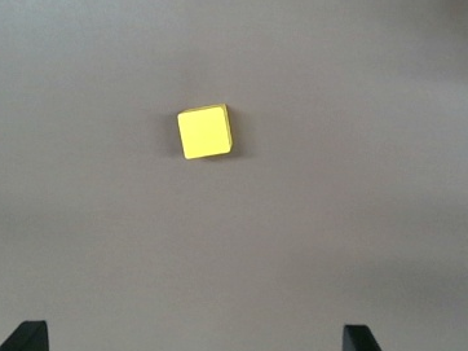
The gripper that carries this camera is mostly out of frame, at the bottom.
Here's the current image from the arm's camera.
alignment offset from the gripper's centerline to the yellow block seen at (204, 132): 2 cm left / 4 cm up
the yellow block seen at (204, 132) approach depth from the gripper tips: 37 cm
